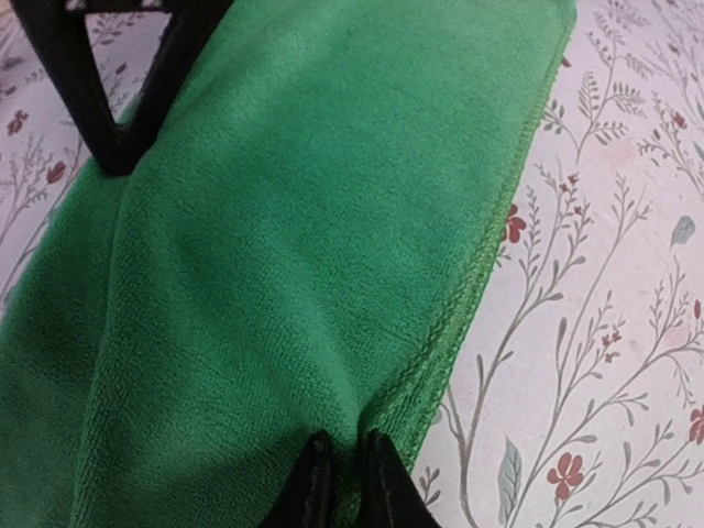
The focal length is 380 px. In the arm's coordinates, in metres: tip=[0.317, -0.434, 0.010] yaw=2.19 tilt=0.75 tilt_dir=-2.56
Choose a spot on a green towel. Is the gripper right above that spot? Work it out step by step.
Green towel: pixel (223, 303)
Spot straight below the gripper: (349, 448)
Offset right in the picture: about -0.035 m
Offset up in the picture: about 0.040 m
Picture right, in the arm's axes = (cos(yaw), sin(yaw)) = (cos(2.19), sin(2.19)) = (-0.580, 0.814)
Picture up, in the arm's axes = (-sin(yaw), cos(yaw)) = (-0.814, -0.580)
Move = offset right * picture right + offset up * picture up = -0.035 * (-0.580, 0.814) + 0.040 * (-0.814, -0.580) = (-0.012, -0.052) m
New position = tip + move = (0.317, -0.434) + (-0.012, -0.052) = (0.305, -0.486) m
Distance to move = sqrt((-0.012)^2 + (-0.052)^2) = 0.053 m
Lined up (within 0.02 m)? 0.053 >= 0.02, so no
